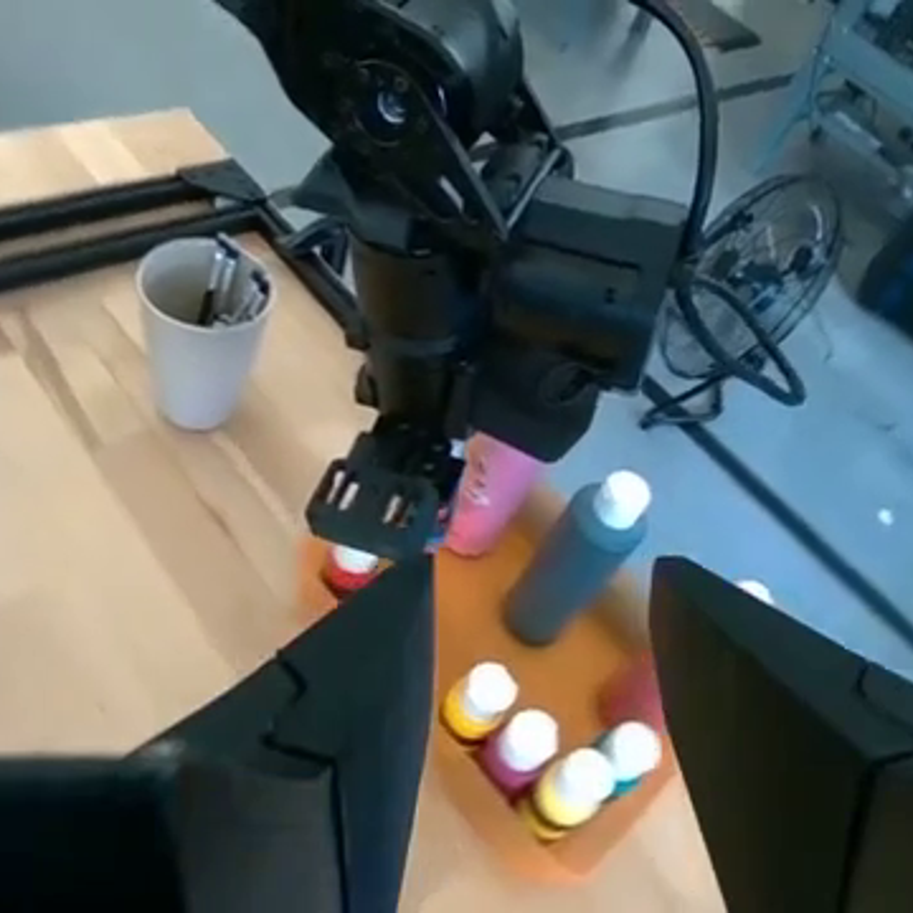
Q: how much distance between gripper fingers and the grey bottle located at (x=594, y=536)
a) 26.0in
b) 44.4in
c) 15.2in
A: c
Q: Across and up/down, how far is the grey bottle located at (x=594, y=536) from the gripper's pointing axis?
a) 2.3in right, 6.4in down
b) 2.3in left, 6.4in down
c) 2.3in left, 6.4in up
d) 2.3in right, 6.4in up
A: a
